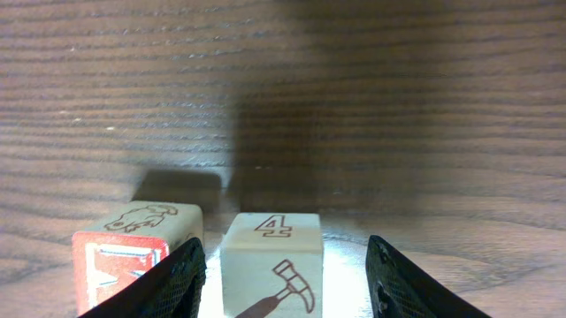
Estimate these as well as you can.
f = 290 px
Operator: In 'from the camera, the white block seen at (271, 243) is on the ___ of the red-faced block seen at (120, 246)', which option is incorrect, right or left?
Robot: left
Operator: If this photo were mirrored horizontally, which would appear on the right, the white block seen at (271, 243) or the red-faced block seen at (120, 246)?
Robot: the red-faced block
